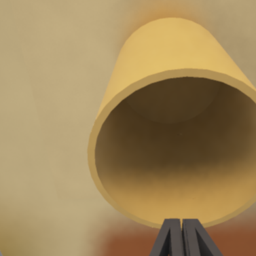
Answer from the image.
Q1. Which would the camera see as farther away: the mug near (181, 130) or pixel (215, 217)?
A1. the mug near (181, 130)

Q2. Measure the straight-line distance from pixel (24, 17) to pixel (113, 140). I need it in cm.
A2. 11 cm

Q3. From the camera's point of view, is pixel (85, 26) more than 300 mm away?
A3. Nope.

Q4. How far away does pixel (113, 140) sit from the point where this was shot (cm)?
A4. Approximately 17 cm.

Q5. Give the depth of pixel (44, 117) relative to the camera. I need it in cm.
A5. It's 25 cm away.

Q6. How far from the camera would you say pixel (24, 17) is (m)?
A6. Somewhere near 0.21 m.

